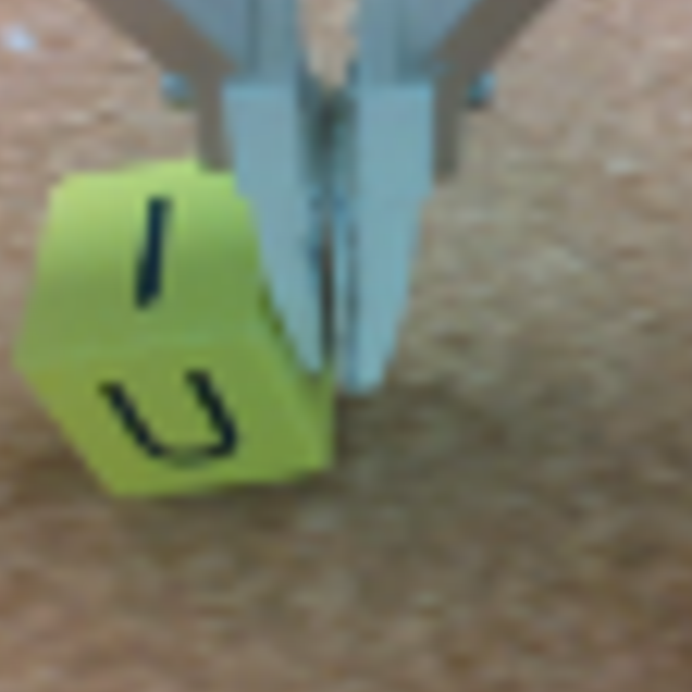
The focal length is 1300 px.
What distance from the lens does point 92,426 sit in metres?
0.196

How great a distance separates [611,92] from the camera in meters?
0.250

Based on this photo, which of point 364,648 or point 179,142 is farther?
point 179,142

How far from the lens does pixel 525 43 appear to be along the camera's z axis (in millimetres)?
260

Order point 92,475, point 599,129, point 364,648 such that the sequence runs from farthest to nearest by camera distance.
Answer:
1. point 599,129
2. point 92,475
3. point 364,648

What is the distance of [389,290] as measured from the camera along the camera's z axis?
0.174 metres

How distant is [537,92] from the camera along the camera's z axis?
0.825 feet

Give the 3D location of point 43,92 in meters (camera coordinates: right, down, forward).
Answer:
(-0.061, -0.051, 0.261)

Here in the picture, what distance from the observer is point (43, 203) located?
242 millimetres

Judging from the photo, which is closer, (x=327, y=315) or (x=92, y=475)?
(x=327, y=315)

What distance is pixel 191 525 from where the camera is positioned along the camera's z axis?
0.199 metres

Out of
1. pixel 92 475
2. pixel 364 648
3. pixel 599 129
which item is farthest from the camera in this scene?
pixel 599 129

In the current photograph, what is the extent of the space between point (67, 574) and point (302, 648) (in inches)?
1.47

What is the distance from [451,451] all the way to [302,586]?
3.2cm

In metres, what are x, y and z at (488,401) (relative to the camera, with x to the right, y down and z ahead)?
(0.023, 0.009, 0.209)

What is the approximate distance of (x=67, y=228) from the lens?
194 millimetres

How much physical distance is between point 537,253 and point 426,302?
0.022m

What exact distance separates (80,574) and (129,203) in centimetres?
5.5

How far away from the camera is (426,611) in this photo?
0.615ft

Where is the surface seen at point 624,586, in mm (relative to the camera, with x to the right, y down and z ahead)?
(40, 34, 187)

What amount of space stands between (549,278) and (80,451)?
83 millimetres

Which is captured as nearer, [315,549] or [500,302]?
[315,549]

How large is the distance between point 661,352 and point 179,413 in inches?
3.10
